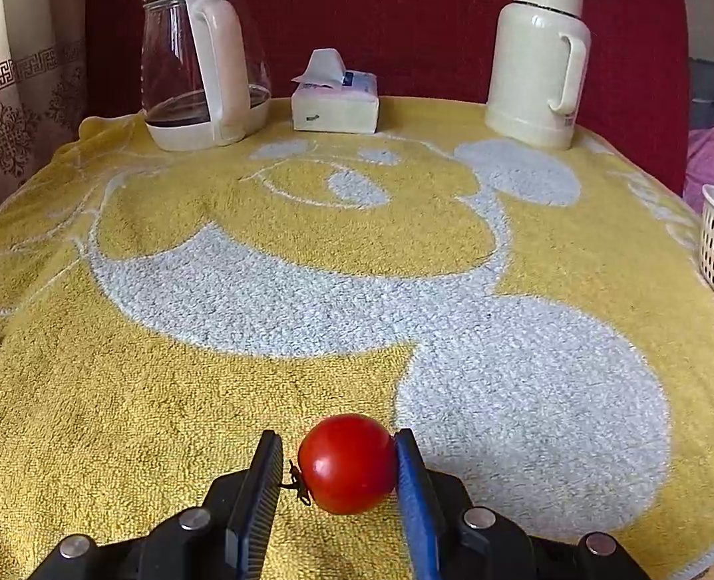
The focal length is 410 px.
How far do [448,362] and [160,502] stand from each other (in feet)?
0.455

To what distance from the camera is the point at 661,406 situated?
16.4cm

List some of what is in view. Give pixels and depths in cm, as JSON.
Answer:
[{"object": "tomato", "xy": [349, 463], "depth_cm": 10.0}]

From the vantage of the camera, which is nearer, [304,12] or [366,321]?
[366,321]

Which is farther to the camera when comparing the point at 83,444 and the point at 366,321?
the point at 366,321

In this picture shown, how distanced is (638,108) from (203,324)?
1283mm

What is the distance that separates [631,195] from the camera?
14.57 inches

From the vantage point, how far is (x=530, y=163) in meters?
0.386

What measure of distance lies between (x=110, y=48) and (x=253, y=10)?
38.4 cm

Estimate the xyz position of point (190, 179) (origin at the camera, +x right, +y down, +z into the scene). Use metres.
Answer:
(-0.140, -0.098, 0.323)

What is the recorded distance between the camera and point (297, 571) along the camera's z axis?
10.8 centimetres

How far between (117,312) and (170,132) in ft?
0.872

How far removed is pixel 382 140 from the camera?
40.9 cm

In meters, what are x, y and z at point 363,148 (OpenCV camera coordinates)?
(0.007, -0.136, 0.377)

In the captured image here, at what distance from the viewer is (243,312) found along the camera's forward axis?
207mm

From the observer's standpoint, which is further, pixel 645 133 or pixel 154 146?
pixel 645 133

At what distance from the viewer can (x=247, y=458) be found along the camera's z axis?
0.143 meters

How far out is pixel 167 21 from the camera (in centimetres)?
32.0
